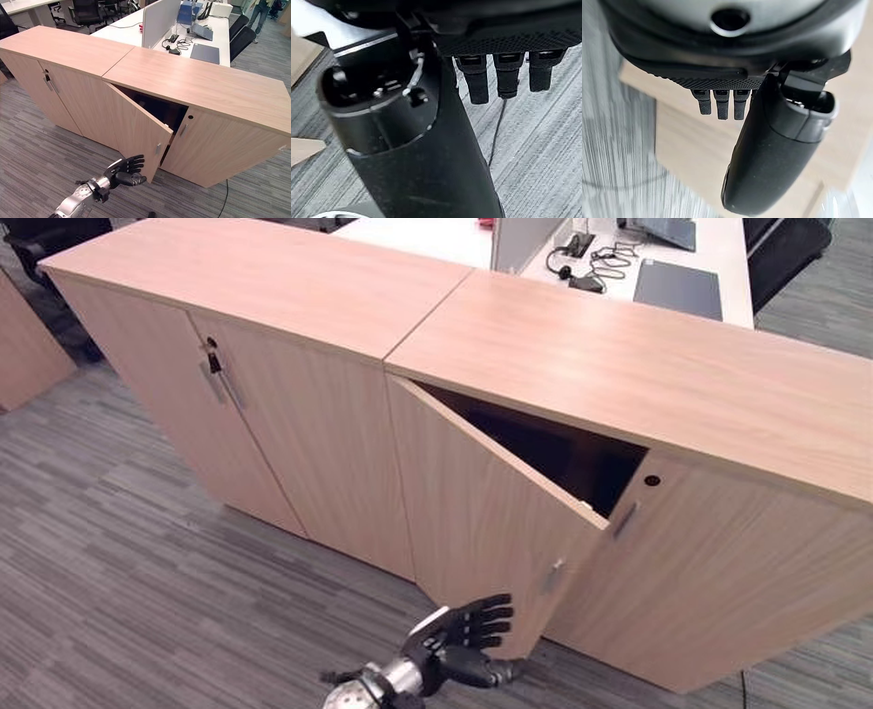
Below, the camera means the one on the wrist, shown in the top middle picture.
Q: So how far away from us is pixel [421, 120] in this picture in meters? No need to be exact.
A: 0.07 m.
Q: What depth would a depth sensor at the camera report for pixel [311, 176] in meters? No need to be exact.
A: 0.57 m.
Q: Please estimate how far pixel [368, 120] lies from pixel [548, 157]. Measure in meters. No need to be exact.
A: 0.50 m.
Q: is pixel [443, 39] more distant from the lens than pixel [578, 118]
(yes/no)
A: No.
